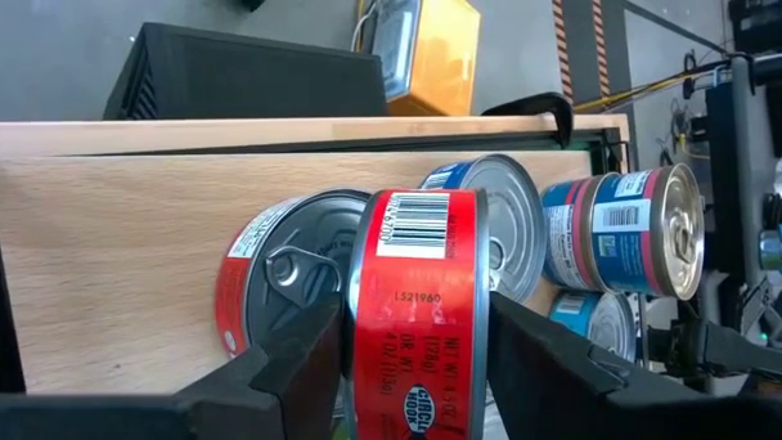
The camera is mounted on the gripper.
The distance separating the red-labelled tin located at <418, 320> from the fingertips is 17 mm.
